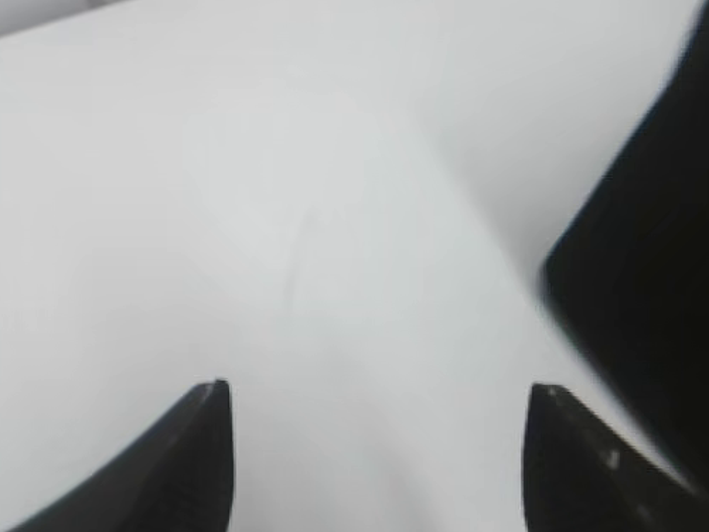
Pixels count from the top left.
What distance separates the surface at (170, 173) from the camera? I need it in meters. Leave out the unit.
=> 0.358
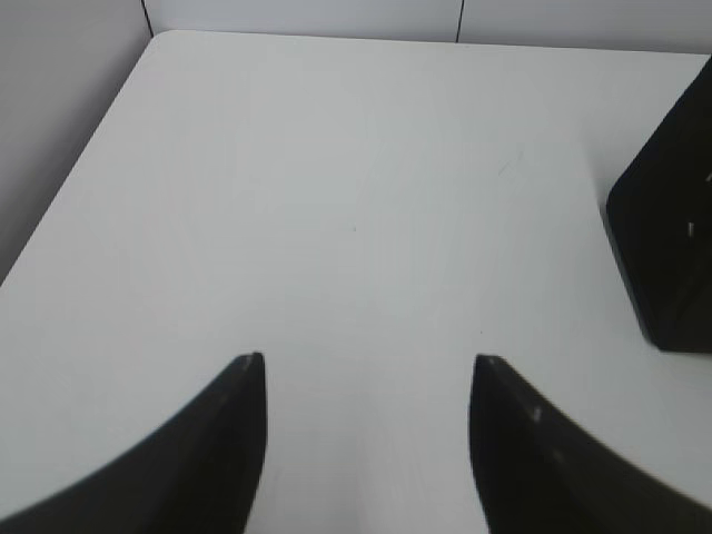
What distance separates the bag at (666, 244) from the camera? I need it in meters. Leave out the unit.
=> 0.355
